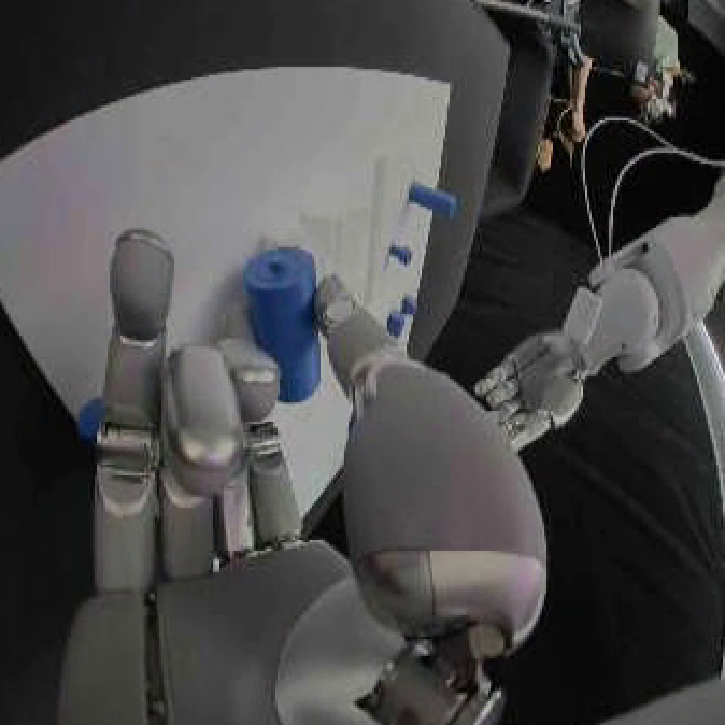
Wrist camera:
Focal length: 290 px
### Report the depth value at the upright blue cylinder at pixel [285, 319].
125 millimeters.

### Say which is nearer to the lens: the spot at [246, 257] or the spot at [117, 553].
Going with the spot at [117, 553].

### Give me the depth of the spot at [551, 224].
Around 2634 millimeters.

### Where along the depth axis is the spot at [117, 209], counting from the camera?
70 millimeters from the camera.

